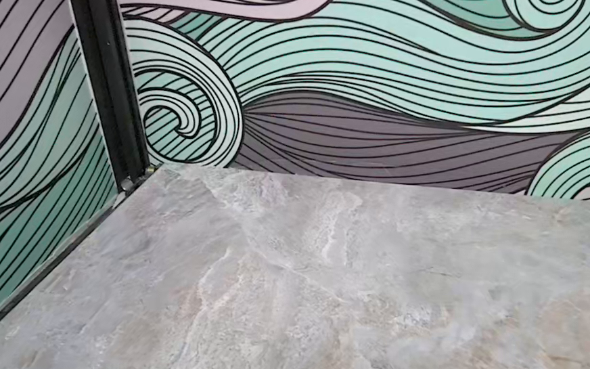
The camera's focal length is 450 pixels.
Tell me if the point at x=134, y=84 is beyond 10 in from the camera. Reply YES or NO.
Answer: YES
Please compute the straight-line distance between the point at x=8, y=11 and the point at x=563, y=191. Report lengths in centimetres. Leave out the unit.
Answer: 53.4
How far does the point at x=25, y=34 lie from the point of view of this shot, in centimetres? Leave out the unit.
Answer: 41.5
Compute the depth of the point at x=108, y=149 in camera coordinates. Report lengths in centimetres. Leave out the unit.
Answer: 52.2
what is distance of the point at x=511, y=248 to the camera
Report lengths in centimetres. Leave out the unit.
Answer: 36.4
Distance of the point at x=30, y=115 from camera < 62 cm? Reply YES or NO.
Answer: YES
